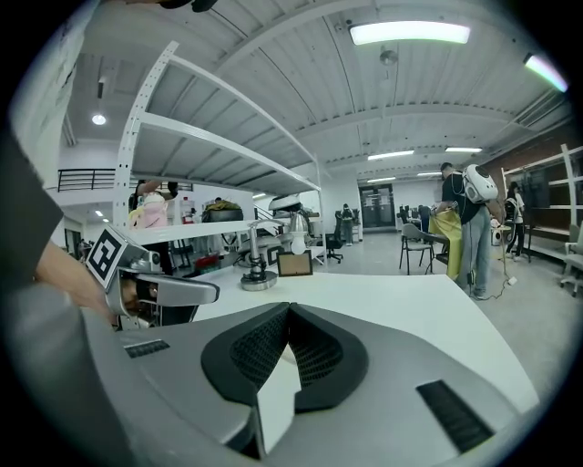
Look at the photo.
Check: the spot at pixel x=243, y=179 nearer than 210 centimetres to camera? Yes.
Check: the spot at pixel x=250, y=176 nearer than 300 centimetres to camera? Yes.
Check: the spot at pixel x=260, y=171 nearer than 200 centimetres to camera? Yes.
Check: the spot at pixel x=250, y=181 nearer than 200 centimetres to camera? Yes.
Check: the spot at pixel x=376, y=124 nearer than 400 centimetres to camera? Yes.
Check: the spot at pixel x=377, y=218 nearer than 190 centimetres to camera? No.
